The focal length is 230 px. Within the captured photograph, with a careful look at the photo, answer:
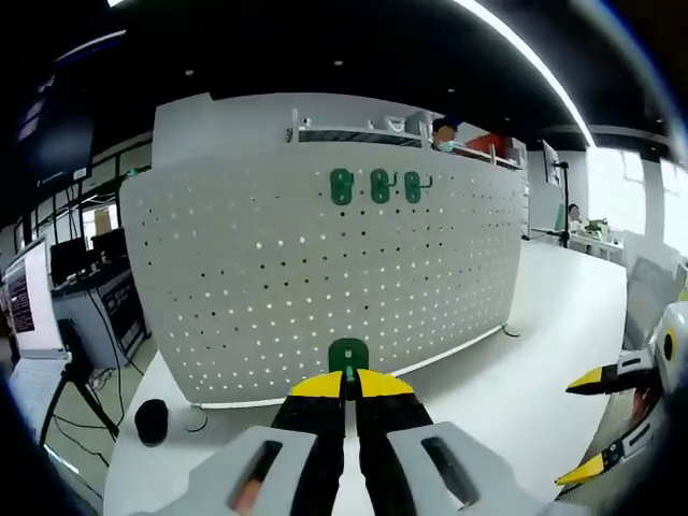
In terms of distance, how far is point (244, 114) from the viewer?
6.999 feet

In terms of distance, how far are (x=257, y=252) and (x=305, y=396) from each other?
0.205 meters

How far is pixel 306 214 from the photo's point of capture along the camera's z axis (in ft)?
0.850

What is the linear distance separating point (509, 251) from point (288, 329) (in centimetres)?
45.3

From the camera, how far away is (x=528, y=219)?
3322 mm

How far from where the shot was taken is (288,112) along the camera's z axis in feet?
7.588

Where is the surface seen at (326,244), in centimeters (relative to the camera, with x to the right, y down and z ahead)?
(-2.4, -2.4, 27.6)

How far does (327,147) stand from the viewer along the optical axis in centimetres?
24.5

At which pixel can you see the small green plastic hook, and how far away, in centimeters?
(347,355), 13.1 centimeters

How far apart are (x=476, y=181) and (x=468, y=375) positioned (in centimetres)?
34.6

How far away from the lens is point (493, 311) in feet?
1.398

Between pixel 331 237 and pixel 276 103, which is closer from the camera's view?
pixel 331 237

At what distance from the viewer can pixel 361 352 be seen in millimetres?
131

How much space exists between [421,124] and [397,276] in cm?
276.2

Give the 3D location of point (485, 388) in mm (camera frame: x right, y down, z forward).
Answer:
(240, 214, 296)

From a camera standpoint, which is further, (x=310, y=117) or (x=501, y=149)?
(x=501, y=149)

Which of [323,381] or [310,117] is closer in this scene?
[323,381]

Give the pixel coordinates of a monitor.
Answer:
(22, 306)

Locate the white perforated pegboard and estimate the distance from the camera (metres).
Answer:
[323, 280], 0.286 metres

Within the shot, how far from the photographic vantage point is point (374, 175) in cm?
27.1
